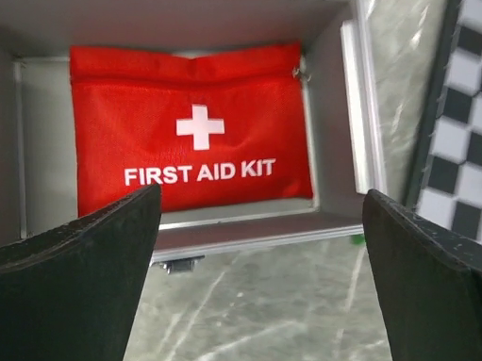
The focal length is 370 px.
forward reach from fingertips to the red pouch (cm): 12
